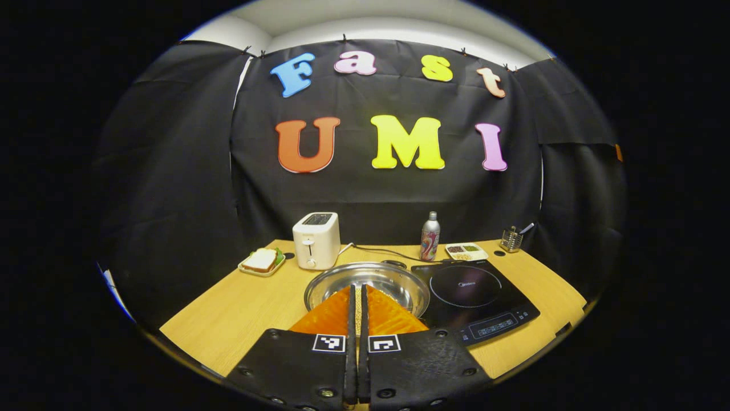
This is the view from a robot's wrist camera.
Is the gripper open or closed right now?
Closed, or very nearly so
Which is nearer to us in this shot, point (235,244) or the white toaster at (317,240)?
the white toaster at (317,240)
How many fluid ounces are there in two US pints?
There are 32 US fluid ounces in two US pints.
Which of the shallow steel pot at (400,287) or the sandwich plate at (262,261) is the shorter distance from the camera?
The shallow steel pot, it seems.
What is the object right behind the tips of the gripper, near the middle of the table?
It is a shiny metal bowl or pan.
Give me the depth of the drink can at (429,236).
Close to 551 mm.
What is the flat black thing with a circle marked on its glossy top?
It is an induction cooktop.
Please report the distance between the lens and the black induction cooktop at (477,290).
Somewhere near 324 mm.
